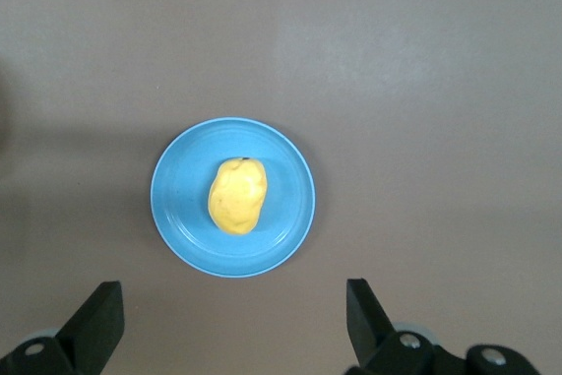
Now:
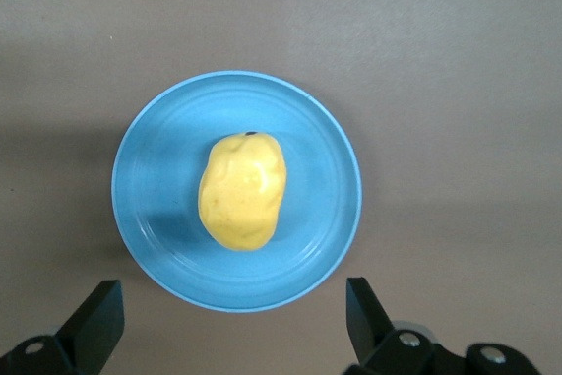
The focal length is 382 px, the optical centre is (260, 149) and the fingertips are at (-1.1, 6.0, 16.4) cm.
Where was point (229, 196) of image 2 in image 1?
[229, 198]
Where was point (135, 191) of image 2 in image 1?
[165, 191]
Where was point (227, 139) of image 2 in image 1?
[230, 161]
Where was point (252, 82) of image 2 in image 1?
[249, 125]
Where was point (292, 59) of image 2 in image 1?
[277, 110]
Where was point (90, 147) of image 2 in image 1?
[136, 159]
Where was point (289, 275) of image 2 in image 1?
[265, 253]
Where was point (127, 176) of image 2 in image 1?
[161, 181]
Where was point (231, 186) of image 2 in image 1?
[231, 191]
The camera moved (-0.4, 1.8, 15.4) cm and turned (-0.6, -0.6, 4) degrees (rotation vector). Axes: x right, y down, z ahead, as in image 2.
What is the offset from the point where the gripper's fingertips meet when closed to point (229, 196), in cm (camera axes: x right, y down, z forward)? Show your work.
In image 1: (229, 198)
Lens distortion: small
With the camera's turn undone = (229, 198) rotated by (0.6, 0.6, -4) degrees = (236, 196)
Shift in x = 236 - 229 = 7 px, too small to triangulate
Depth by eye ≈ 27.0 cm
Right of the camera = (x - centre x) × depth / focal length = (229 - 260) × 27.0 / 382 = -2.2 cm
Down from the camera = (y - centre y) × depth / focal length = (196 - 149) × 27.0 / 382 = 3.3 cm
Offset = (right, down, depth) - fingertips = (-2.2, 3.3, 27.0) - (-1.1, 6.0, 16.4) = (-1.1, -2.7, 10.6) cm
If I closed now, would that point be between the fingertips? no
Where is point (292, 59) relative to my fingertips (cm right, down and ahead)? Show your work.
In image 1: (277, 110)
Lens distortion: small
With the camera's turn undone = (277, 110) rotated by (0.6, 0.6, -4) degrees = (278, 105)
Shift in y = 105 - 59 = 46 px
Pixels from centre = 105 - 149 = -44 px
Depth = (focal length × move down - pixels from centre × move ahead) / shift = (382 × 1.8 - (-44) × 15.4) / 46 = (687.6 - (-677.6)) / 46 = 1365.2 / 46 = 29.7 cm
Right of the camera = (x - centre x) × depth / focal length = (292 - 260) × 29.7 / 382 = 2.5 cm
Down from the camera = (y - centre y) × depth / focal length = (59 - 149) × 29.7 / 382 = -7.0 cm
Offset = (right, down, depth) - fingertips = (2.5, -7.0, 29.7) - (-1.1, 6.0, 16.4) = (3.6, -13.0, 13.3) cm
If I closed now, would that point be between the fingertips? no
